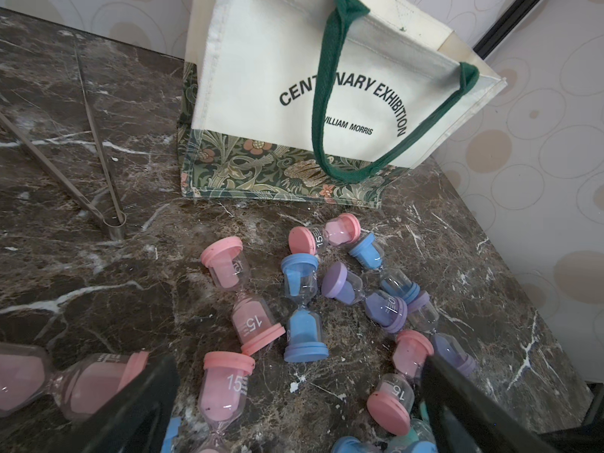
Does pixel 173,254 or the pink hourglass at pixel 227,387 sit farther from the camera? Use a full sentence.
=> Between pixel 173,254 and the pink hourglass at pixel 227,387, the object deeper in the scene is pixel 173,254.
In this picture, how far from the camera is pixel 146,420? Use a full sentence.
=> As far as I can tell, pixel 146,420 is 7.8 cm from the camera.
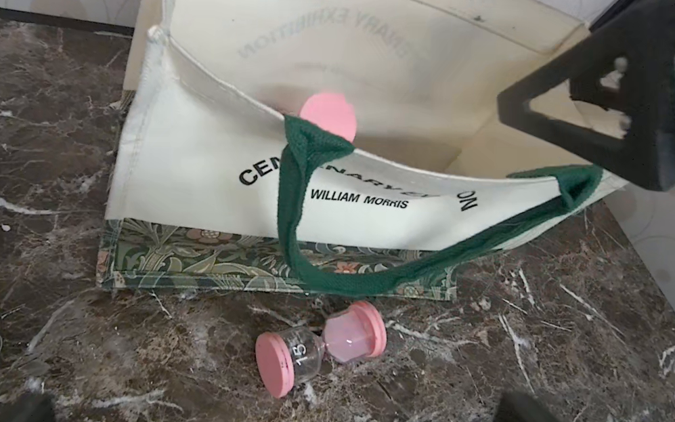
Does the drooping handle at pixel 290,208 or pixel 523,264 sit farther from the camera? Use a full sentence.
=> Between the drooping handle at pixel 290,208 and pixel 523,264, the object deeper in the scene is pixel 523,264.
In this picture, how far from the camera is pixel 83,152? Use a full sentence.
=> As far as I can tell, pixel 83,152 is 37.4 cm from the camera.
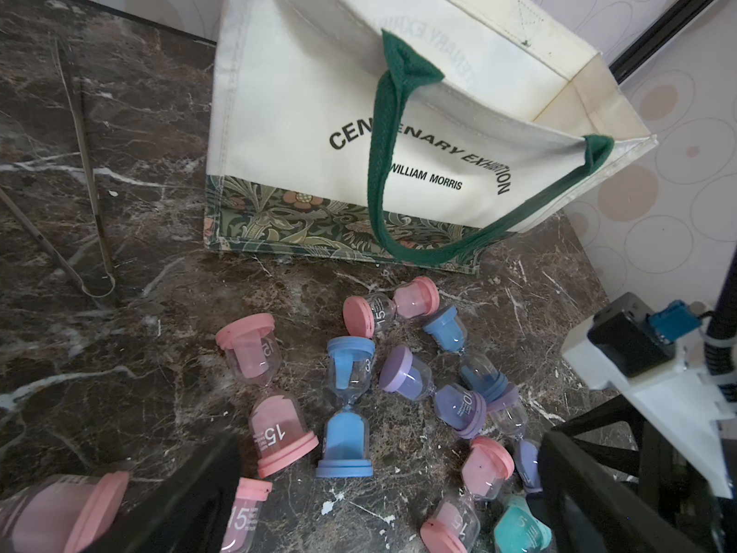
Does the cream canvas bag at pixel 380,119 or pixel 255,320 sit farther from the camera? Use a full sentence.
=> Between the cream canvas bag at pixel 380,119 and pixel 255,320, the object deeper in the scene is pixel 255,320.
In this picture, how far from the camera is pixel 258,103? Use a full sentence.
=> As far as I can tell, pixel 258,103 is 18.6 cm from the camera.
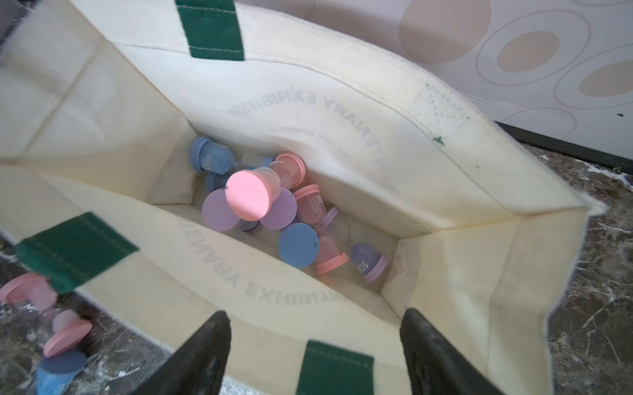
Does pixel 381,342 or the bagged hourglass at pixel 248,195 sit farther from the camera? Use a full sentence.
=> Between pixel 381,342 and the bagged hourglass at pixel 248,195, the object deeper in the scene is the bagged hourglass at pixel 248,195.
In this picture, how far from the camera is pixel 304,183? Use a full sentence.
=> As far as I can tell, pixel 304,183 is 30.8 cm from the camera.
